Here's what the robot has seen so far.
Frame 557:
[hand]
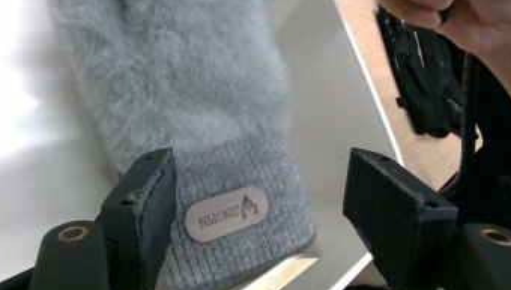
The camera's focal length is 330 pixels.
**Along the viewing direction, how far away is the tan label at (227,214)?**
about 154 millimetres

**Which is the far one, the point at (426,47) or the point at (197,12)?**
the point at (426,47)

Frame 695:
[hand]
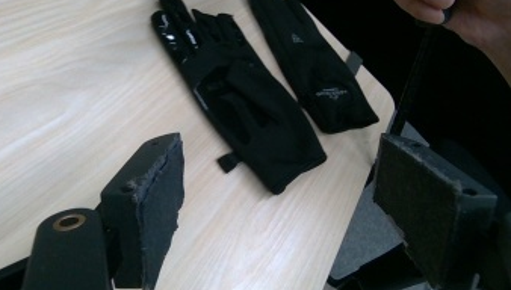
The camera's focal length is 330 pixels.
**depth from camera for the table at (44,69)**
about 223 millimetres

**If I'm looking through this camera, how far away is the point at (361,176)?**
about 344 millimetres

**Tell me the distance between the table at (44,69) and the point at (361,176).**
about 297 millimetres

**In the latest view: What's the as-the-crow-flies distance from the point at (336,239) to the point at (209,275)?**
about 123 millimetres

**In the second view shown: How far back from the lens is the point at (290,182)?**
about 269 millimetres

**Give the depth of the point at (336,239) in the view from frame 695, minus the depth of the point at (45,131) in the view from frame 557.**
130 millimetres

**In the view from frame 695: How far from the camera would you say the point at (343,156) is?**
about 342 millimetres

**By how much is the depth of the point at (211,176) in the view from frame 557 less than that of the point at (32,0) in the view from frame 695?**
85 millimetres

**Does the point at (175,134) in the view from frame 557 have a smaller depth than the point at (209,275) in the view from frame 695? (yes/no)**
yes

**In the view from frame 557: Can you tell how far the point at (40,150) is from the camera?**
about 155 millimetres

